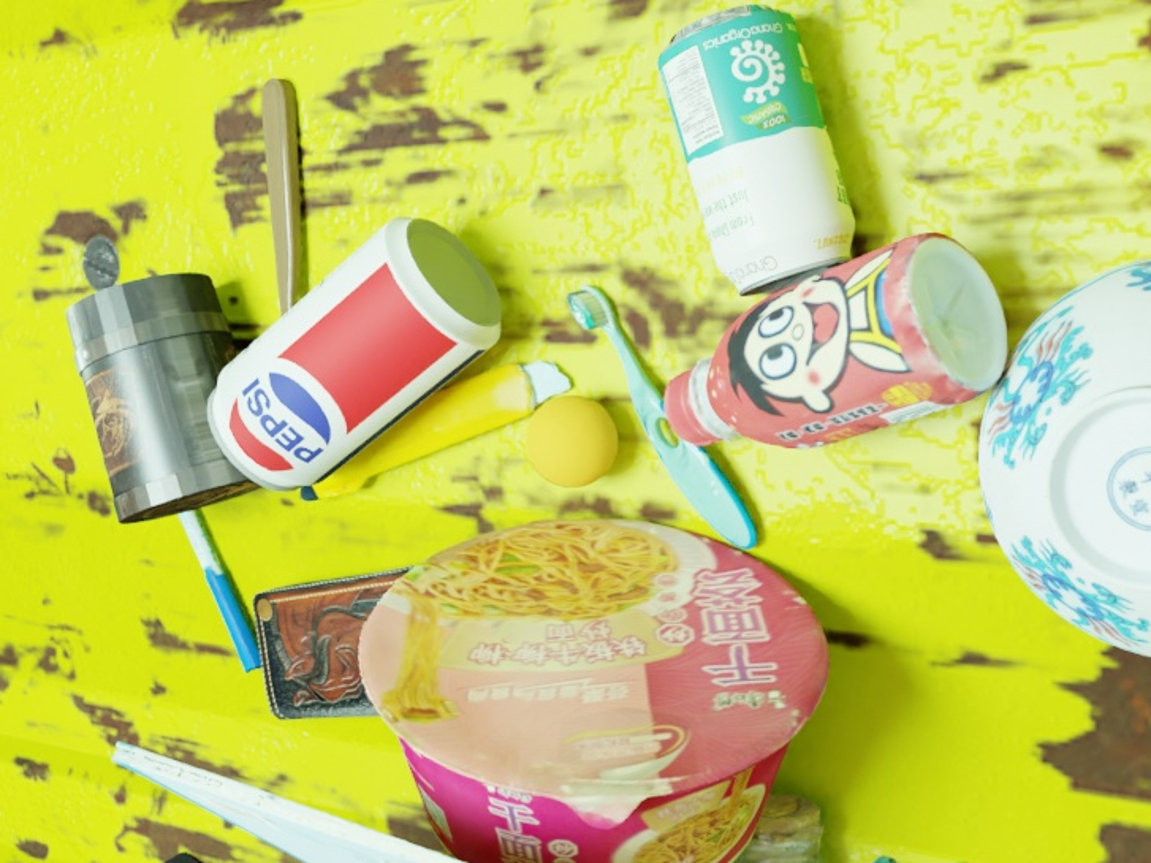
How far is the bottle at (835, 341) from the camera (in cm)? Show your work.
Endpoints: (665, 412), (999, 300)
True span ≈ 13.4 cm
Span in pixels = √((999 − 665)² + (412 − 300)²) = 352 px
Focal length ≈ 1450 px
Distance from the camera = focal length × true span / span in pixels = 1450 × 13.4 / 352 = 55.2 cm
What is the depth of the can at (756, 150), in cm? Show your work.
Endpoints: (714, 13), (793, 279)
True span ≈ 10.6 cm
Span in pixels = √((793 − 714)² + (279 − 13)²) = 277 px
Distance from the camera = focal length × true span / span in pixels = 1450 × 10.6 / 277 = 55.5 cm
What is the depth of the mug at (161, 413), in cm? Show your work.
Endpoints: (136, 279), (196, 507)
True span ≈ 12.1 cm
Span in pixels = √((196 − 136)² + (507 − 279)²) = 236 px
Distance from the camera = focal length × true span / span in pixels = 1450 × 12.1 / 236 = 74.3 cm
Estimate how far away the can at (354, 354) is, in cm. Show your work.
Endpoints: (224, 453), (475, 256)
True span ≈ 14.4 cm
Span in pixels = √((475 − 224)² + (453 − 256)²) = 319 px
Distance from the camera = focal length × true span / span in pixels = 1450 × 14.4 / 319 = 65.5 cm
